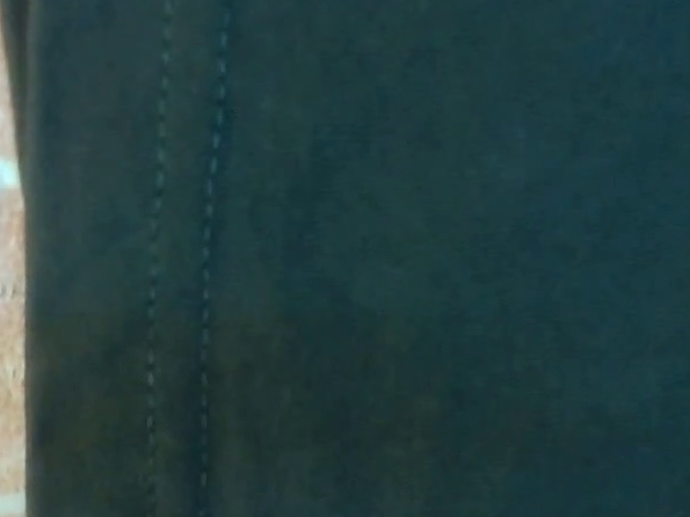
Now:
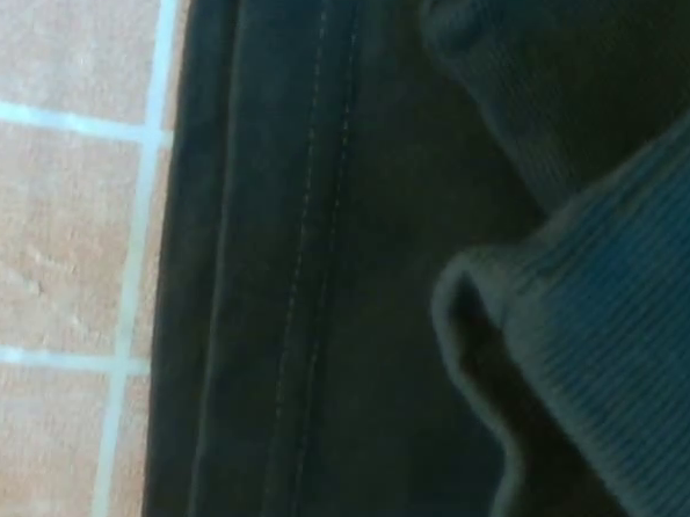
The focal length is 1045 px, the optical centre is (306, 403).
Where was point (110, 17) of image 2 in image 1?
out of view
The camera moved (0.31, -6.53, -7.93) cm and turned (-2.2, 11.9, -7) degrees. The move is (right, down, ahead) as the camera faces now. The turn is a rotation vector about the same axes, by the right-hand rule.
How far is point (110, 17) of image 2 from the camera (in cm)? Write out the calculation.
Match in image 1: out of view, so can't triangulate
Depth by eye ~ 16.7 cm
